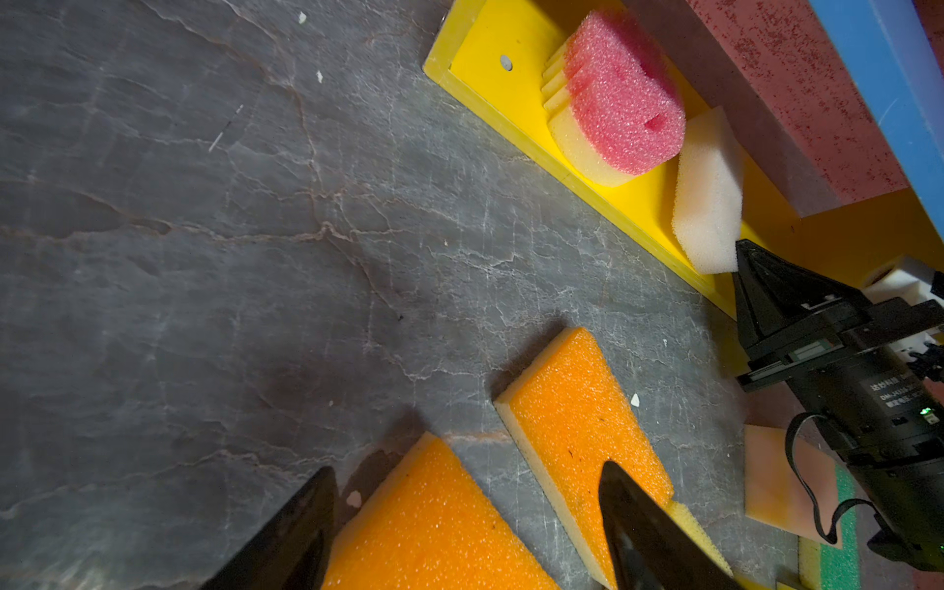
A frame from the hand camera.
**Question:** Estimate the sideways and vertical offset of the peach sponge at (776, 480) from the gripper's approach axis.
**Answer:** It's 254 millimeters to the right and 163 millimeters down.

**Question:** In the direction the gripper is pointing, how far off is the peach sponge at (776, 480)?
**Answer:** Still 115 millimeters.

